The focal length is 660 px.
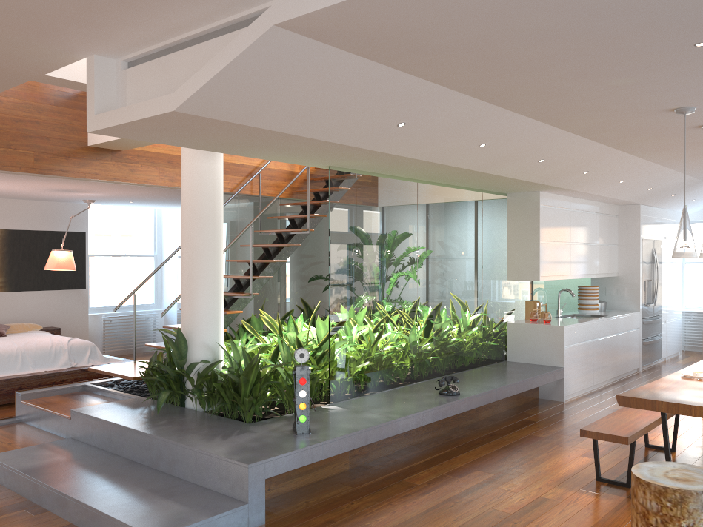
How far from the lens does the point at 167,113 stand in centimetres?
334

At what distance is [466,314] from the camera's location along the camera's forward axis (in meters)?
6.76

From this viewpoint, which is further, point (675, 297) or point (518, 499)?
point (675, 297)

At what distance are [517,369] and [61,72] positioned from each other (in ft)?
16.4

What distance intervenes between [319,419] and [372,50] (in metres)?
2.69

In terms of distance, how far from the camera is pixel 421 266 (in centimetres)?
616

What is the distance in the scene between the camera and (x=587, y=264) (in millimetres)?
8171

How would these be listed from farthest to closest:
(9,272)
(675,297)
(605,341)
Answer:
(675,297) → (9,272) → (605,341)

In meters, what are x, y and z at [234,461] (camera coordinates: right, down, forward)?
(-0.67, 1.14, 3.78)

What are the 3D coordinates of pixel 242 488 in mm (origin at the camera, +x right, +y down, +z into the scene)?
(-617, 1279, 3733)

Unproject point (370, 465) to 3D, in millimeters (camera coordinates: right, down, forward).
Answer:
(143, 1493, 4843)

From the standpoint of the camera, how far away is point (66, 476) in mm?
4175

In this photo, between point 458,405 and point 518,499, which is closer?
point 518,499

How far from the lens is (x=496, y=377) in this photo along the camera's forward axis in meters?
6.40

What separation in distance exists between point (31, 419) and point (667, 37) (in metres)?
5.37

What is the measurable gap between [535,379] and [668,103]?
314 centimetres

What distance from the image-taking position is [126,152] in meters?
6.41

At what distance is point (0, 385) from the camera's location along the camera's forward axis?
6783 millimetres

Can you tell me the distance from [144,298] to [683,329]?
896 cm

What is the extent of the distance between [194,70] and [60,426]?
325 cm

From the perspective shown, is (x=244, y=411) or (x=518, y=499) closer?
(x=518, y=499)

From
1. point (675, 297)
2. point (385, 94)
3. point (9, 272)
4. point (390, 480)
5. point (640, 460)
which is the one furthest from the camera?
point (675, 297)

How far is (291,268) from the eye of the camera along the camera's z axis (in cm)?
825
